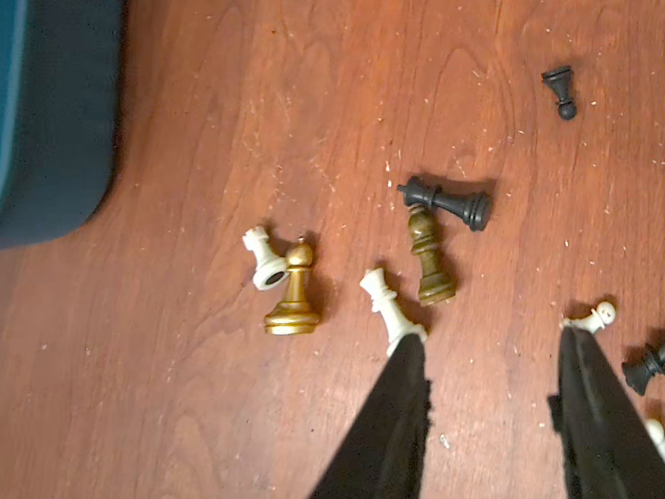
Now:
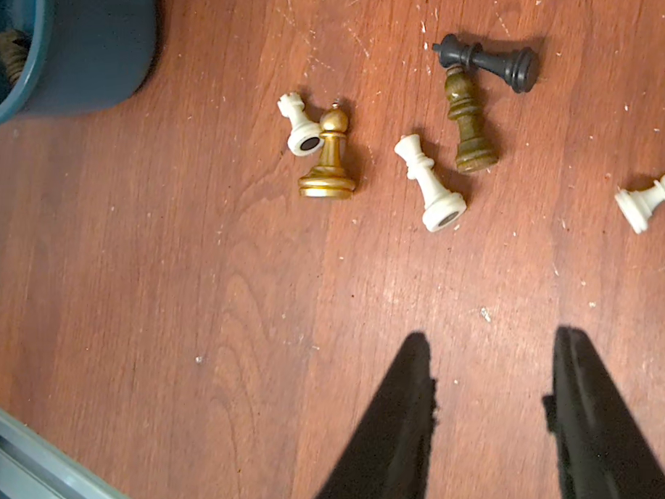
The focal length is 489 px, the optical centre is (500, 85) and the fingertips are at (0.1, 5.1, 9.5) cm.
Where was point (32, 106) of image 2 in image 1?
out of view
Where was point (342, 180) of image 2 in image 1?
[307, 316]
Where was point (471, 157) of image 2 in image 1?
[433, 293]
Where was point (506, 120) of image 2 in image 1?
[463, 253]
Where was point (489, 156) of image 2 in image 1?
[449, 290]
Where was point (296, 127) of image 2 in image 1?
[263, 262]
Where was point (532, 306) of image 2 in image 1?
[488, 430]
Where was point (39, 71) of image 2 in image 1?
out of view
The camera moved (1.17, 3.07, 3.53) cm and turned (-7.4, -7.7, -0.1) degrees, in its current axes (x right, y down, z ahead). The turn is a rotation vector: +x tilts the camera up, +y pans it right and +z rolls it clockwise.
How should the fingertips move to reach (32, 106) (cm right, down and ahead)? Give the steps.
Same point in image 1: out of view, so can't triangulate
Depth ≈ 23.6 cm
Right of the camera = (x − centre x) × depth / focal length = (32 − 500) × 23.6 / 489 = -22.6 cm
Down from the camera = (y − centre y) × depth / focal length = (106 − 85) × 23.6 / 489 = 1.0 cm
Offset = (right, down, depth) − fingertips = (-22.6, 1.0, 23.6) − (0.1, 5.1, 9.5) = (-22.7, -4.1, 14.1) cm
Is that point where the fingertips would close? no
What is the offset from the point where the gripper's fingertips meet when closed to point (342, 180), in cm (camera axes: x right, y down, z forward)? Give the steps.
Same point in image 1: (307, 316)
Lens distortion: small, but non-square pixels can throw off triangulation
Depth ≈ 21.9 cm
Right of the camera ≈ -7.1 cm
Down from the camera ≈ 4.0 cm
Offset = (right, down, depth) − fingertips = (-7.1, 4.0, 21.9) − (0.1, 5.1, 9.5) = (-7.2, -1.1, 12.4) cm
Is that point where the fingertips would close? no
